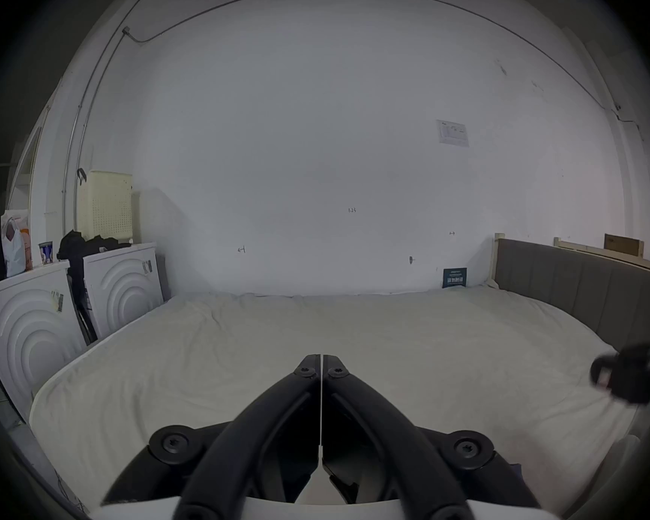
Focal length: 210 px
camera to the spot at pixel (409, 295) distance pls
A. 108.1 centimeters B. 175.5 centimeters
A. 108.1 centimeters
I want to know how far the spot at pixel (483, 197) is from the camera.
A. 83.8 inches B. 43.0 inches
B. 43.0 inches
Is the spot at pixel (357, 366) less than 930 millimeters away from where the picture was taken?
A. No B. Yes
B. Yes
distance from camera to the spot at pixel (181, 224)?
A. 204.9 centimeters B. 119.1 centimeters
B. 119.1 centimeters
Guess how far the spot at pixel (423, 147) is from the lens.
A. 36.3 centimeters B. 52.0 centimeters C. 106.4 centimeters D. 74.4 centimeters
C. 106.4 centimeters
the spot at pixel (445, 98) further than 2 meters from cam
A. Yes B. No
B. No
